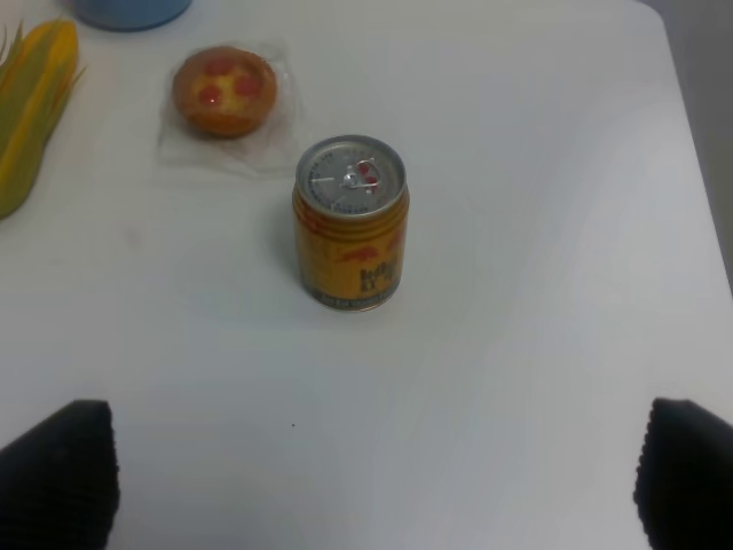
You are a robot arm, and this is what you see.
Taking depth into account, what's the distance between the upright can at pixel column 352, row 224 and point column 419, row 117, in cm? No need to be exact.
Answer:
20 cm
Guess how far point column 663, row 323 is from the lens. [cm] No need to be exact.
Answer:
43 cm
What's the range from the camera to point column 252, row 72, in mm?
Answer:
494 mm
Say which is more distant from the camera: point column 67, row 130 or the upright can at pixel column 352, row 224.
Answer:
point column 67, row 130
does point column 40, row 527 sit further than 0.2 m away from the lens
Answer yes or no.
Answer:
no
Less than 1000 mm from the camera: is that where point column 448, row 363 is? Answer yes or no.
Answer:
yes
